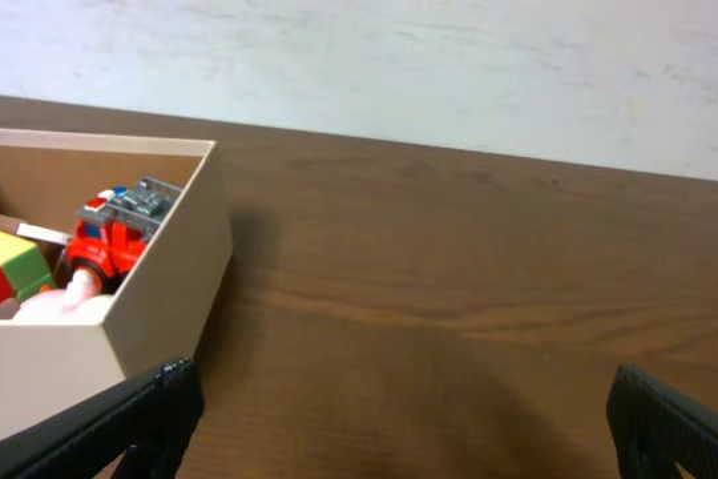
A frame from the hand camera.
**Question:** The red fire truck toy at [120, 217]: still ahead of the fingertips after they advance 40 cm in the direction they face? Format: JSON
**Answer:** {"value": false}

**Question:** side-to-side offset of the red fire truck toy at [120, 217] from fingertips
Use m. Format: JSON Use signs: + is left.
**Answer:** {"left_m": 0.184}

